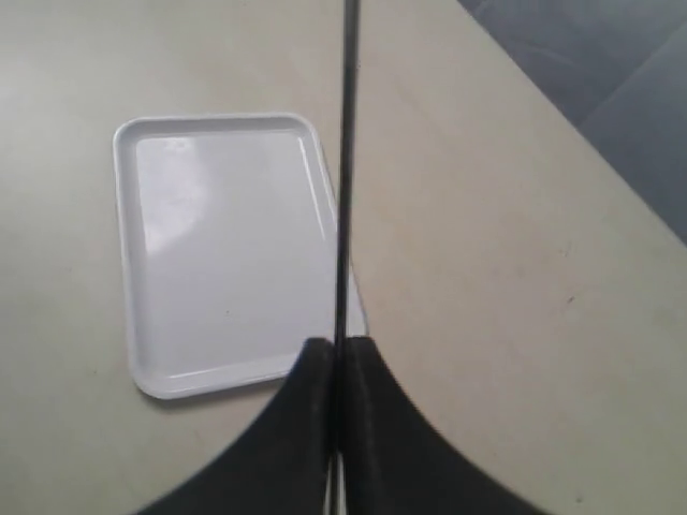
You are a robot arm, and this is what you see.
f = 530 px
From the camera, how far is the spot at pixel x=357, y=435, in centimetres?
8

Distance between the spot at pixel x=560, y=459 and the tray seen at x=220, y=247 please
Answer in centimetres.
36

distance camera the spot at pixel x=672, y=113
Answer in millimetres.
691

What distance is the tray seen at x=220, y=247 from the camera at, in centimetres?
48

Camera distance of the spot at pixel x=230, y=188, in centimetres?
51

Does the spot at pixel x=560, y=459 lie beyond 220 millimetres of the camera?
Yes.

